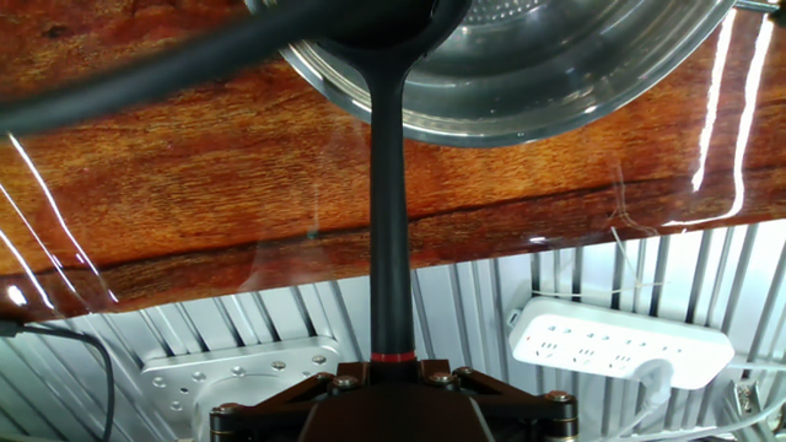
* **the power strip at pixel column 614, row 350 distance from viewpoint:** 58.9 cm
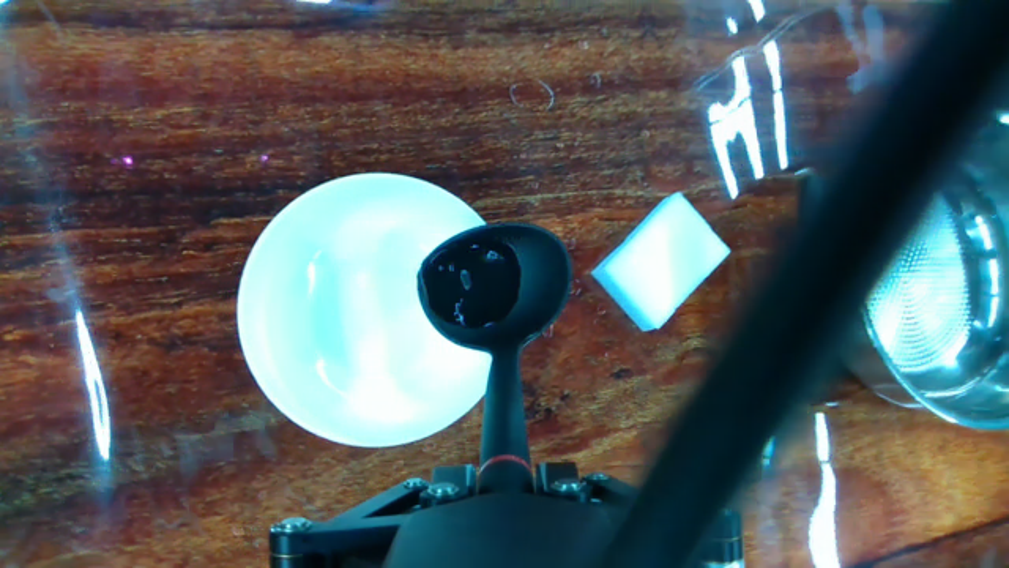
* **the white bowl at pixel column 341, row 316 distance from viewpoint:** 53.9 cm
